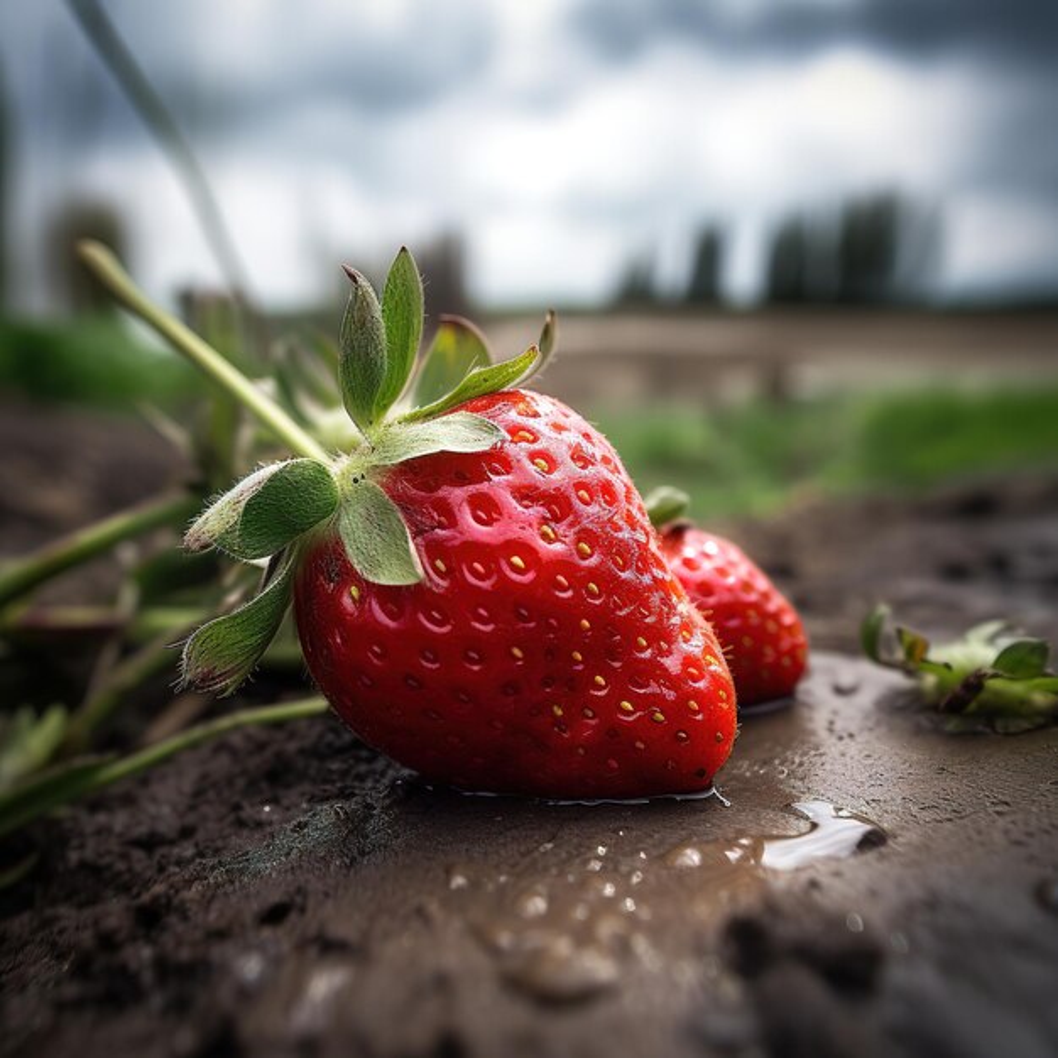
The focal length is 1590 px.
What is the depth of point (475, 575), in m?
0.113
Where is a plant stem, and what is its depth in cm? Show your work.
Pixel: (198, 350)
Endpoints: (78, 245), (328, 462)
Size in pixels = √((328 - 78)² + (462 - 245)²) = 331 px
True size ≈ 2.9 cm
Distance from the camera = focal length · true size / size in pixels = 1590 · 2.9 / 331 = 13.9 cm
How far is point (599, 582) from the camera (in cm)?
11.6
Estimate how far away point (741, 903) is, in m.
0.100
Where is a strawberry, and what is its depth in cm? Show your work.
Pixel: (474, 577)
Endpoints: (291, 435), (697, 790)
Size in pixels = √((697 - 291)² + (790 - 435)²) = 539 px
True size ≈ 3.9 cm
Distance from the camera = focal length · true size / size in pixels = 1590 · 3.9 / 539 = 11.5 cm
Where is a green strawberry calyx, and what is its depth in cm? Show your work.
Pixel: (323, 477)
Endpoints: (181, 680), (441, 318)
Size in pixels = √((441 - 181)² + (680 - 318)²) = 446 px
True size ≈ 3.3 cm
Distance from the camera = focal length · true size / size in pixels = 1590 · 3.3 / 446 = 11.8 cm
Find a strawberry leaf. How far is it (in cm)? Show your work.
Pixel: (399, 327)
Endpoints: (384, 414), (406, 249)
Size in pixels = √((406 - 384)² + (414 - 249)²) = 166 px
True size ≈ 1.3 cm
Distance from the camera = focal length · true size / size in pixels = 1590 · 1.3 / 166 = 12.5 cm
